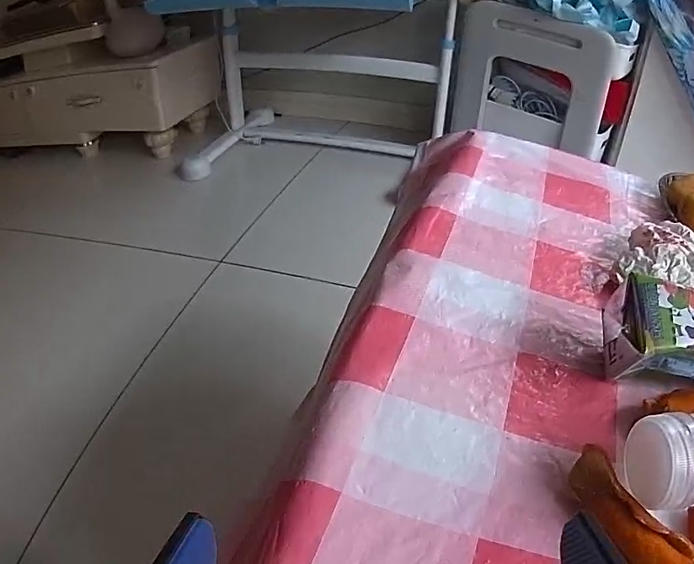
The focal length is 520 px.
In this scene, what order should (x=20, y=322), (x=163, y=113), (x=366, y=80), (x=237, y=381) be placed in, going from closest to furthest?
(x=237, y=381) < (x=20, y=322) < (x=163, y=113) < (x=366, y=80)

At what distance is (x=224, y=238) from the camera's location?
3.597 ft

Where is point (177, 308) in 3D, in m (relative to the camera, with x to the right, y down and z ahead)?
(-0.313, 0.040, 0.923)

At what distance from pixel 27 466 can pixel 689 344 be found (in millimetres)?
836

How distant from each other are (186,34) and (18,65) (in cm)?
65.0

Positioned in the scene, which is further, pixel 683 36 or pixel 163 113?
pixel 163 113

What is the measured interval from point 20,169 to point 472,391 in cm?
176.2

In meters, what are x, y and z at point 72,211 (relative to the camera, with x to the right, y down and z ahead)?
(-0.718, -0.213, 1.226)

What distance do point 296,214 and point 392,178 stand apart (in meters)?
0.29

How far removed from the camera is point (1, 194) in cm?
135.9

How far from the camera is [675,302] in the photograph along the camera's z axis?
21.1 centimetres

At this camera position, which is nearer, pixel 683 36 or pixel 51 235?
pixel 683 36

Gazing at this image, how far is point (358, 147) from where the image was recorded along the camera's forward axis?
141.8 cm

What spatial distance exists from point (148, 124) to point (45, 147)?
58.2cm

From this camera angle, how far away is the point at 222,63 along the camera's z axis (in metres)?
1.35

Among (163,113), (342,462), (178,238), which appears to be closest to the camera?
(342,462)

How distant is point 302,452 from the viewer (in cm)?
20.6

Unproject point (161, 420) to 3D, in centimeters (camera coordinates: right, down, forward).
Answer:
(-28.3, 19.9, 72.9)

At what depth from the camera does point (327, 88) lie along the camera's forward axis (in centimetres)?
152.9

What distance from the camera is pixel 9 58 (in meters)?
1.40

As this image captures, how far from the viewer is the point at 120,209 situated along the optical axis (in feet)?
3.98

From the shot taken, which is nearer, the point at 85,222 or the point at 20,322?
the point at 20,322

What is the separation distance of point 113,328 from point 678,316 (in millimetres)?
898
